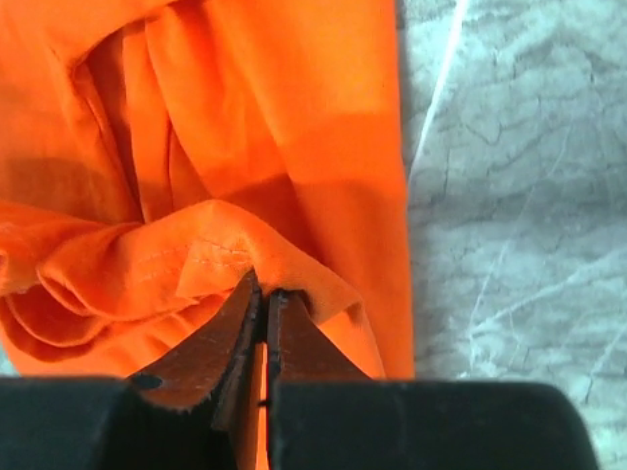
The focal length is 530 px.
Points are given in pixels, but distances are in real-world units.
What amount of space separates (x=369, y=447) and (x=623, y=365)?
0.556 feet

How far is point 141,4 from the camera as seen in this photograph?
0.153 meters

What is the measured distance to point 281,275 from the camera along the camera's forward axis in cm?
13.7

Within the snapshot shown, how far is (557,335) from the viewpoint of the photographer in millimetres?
174

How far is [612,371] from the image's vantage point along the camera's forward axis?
172mm

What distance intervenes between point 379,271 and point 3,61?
0.529 feet

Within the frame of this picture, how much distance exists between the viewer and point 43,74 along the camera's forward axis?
0.613 ft

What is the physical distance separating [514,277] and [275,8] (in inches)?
4.37

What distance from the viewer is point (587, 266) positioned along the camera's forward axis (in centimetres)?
16.1

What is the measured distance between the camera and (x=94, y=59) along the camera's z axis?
0.183 meters

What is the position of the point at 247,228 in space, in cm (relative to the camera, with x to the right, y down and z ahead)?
(-1.9, -0.2, 14.7)

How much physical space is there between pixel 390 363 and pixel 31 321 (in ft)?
0.412

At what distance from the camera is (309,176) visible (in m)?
0.171

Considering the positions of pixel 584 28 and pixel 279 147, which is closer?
pixel 584 28

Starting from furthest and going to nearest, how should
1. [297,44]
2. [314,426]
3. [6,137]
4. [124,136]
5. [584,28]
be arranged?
[6,137] → [124,136] → [297,44] → [584,28] → [314,426]

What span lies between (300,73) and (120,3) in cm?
5.8

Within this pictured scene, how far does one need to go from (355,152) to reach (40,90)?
0.124m

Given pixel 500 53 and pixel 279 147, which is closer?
pixel 500 53

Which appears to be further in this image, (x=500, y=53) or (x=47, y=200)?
(x=47, y=200)

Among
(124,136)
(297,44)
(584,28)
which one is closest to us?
(584,28)

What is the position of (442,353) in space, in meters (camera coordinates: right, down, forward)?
(0.046, 0.043, 0.194)

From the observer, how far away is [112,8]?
0.156m

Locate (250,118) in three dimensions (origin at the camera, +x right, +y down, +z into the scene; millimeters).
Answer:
(-21, -38, 173)
